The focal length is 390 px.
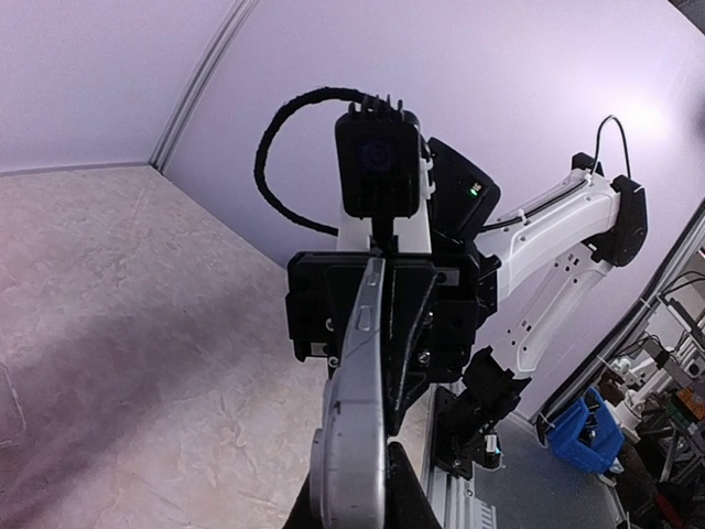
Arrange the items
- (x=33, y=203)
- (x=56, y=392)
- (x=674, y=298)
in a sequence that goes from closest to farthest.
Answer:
(x=56, y=392) → (x=33, y=203) → (x=674, y=298)

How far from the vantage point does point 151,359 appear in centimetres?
35.0

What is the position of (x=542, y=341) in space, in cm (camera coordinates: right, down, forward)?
(25.1, 10.1, 47.1)

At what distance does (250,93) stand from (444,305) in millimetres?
694

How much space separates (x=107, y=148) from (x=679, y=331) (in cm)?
120.4

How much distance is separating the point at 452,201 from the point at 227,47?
698 mm

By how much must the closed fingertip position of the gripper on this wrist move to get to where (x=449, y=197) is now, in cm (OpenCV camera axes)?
(6.6, -9.8, 17.0)

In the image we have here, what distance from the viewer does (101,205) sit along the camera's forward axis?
1.658 feet

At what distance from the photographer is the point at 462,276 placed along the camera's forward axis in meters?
0.201

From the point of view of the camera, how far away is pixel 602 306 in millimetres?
659

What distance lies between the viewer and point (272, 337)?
51.3 centimetres

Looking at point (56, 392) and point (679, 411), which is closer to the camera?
point (56, 392)

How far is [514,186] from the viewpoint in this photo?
2.125 feet

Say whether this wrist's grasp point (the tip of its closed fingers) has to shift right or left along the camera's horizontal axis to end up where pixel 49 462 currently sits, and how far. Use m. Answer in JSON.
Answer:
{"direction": "left", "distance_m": 0.225}

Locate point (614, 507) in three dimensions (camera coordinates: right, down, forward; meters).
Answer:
(0.560, 0.521, 0.591)

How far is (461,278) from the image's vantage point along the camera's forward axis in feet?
0.659

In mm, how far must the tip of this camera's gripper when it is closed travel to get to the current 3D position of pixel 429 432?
486

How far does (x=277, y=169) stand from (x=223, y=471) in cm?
58.1

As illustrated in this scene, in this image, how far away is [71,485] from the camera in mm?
196

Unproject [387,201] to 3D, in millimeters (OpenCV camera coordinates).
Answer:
(15, -29, 173)

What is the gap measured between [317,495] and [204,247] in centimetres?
58.6

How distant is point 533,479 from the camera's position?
54.5cm

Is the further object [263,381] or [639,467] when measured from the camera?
[639,467]

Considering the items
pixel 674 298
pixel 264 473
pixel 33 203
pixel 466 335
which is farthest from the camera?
pixel 674 298

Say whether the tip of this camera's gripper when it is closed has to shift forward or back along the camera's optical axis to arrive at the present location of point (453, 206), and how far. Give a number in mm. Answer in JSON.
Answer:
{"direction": "forward", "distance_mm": 171}

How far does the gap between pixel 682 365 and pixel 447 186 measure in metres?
0.778

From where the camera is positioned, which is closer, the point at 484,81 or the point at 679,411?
the point at 484,81
